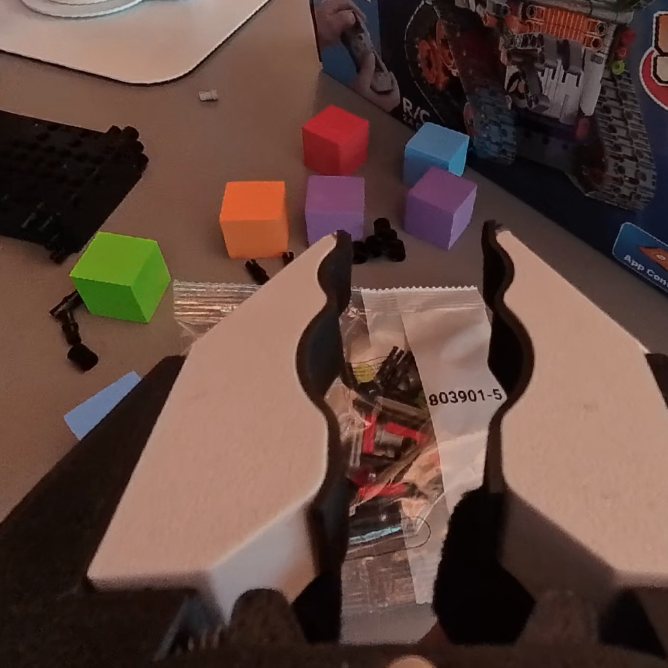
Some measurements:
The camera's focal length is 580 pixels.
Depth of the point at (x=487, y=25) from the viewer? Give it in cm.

23.3 centimetres

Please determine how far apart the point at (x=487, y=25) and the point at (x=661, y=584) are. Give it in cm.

23.8 centimetres

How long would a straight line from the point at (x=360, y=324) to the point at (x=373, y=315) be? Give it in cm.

0.7 centimetres

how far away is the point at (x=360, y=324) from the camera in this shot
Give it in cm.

24.4 centimetres

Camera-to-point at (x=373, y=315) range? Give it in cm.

24.7 centimetres

